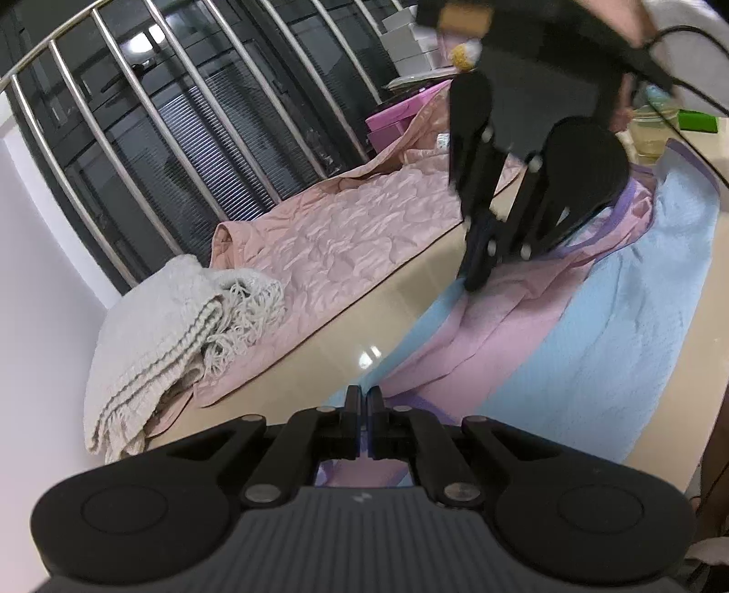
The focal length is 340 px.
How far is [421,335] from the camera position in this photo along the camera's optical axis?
0.674 feet

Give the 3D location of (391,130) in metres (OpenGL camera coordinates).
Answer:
(0.067, 0.441, -0.753)

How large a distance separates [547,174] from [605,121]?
0.044 metres

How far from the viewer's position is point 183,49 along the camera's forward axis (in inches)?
21.45

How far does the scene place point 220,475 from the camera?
0.061 metres

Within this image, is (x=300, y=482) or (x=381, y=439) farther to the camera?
(x=381, y=439)

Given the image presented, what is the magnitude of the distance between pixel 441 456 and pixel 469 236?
16.5 cm

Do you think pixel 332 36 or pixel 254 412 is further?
pixel 332 36

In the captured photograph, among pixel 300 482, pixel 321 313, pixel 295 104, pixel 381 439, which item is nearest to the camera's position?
pixel 300 482

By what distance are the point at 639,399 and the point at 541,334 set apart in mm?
74

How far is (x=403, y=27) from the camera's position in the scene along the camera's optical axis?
2.091ft

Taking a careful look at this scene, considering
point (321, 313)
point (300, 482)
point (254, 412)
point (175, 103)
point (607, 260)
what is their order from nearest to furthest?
point (300, 482)
point (607, 260)
point (254, 412)
point (321, 313)
point (175, 103)

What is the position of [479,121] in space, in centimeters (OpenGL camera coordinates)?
(6.6, 10.8, -16.6)

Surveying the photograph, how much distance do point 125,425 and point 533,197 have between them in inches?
17.53

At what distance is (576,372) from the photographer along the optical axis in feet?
0.489

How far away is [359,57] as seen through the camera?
0.764 metres

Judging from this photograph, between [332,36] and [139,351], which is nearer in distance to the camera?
[139,351]

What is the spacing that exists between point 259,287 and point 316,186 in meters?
0.485

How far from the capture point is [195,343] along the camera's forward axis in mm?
356

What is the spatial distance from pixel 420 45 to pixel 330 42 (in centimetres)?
26.3

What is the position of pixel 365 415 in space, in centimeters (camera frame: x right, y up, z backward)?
(0.0, -3.7, -11.8)

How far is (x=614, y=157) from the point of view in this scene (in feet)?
0.342

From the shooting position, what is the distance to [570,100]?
0.351 feet
